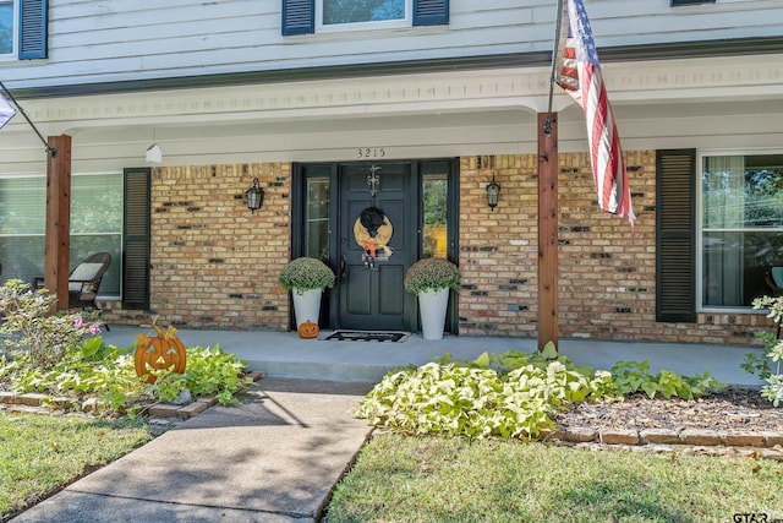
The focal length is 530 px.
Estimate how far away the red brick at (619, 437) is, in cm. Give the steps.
Edge pixels: (600, 437), (639, 437)
Actual span ≈ 22.8 cm
Span in pixels = 639 - 600 = 39 px
Distance = focal length * actual span / span in pixels = 530 * 22.8 / 39 = 309.8 cm
